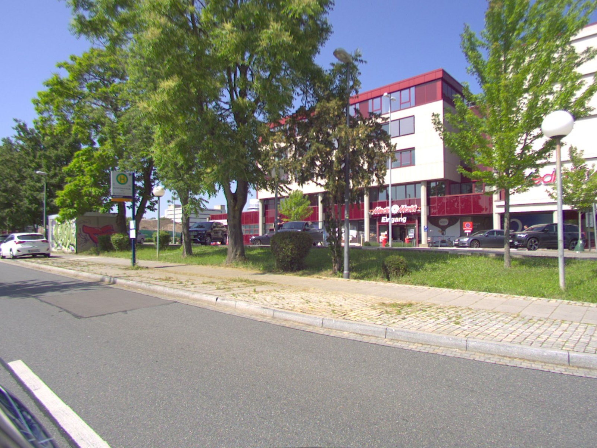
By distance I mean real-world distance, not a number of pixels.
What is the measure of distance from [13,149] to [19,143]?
156 cm

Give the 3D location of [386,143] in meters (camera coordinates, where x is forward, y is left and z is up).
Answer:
(10.27, -2.45, 2.17)

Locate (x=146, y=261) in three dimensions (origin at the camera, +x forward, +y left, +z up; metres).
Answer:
(18.10, 7.29, -1.73)

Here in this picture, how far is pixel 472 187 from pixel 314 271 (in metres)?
39.7

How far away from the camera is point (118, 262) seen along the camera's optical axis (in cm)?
1783

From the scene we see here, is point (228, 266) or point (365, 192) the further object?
point (228, 266)

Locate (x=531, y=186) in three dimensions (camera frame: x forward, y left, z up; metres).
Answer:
(9.14, -5.83, 0.91)

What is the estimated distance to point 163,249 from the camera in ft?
72.7

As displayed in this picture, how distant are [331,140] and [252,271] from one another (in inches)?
211

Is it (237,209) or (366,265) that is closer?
(366,265)

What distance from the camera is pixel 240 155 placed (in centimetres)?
1163

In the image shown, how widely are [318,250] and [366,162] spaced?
7.12 m

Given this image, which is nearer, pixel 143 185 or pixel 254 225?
pixel 143 185

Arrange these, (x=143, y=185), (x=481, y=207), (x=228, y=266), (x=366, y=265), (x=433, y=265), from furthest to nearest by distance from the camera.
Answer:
(x=481, y=207)
(x=143, y=185)
(x=228, y=266)
(x=366, y=265)
(x=433, y=265)

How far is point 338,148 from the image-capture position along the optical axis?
10661 millimetres

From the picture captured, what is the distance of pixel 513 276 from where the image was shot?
875 centimetres

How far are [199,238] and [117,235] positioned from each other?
7.43 meters

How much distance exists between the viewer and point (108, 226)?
27.6 meters

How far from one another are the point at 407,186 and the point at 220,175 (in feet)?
112

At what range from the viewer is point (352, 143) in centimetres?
914

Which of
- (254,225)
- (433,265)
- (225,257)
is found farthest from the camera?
(254,225)

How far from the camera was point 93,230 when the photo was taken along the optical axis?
26.9 m

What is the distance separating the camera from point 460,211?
38.7 meters
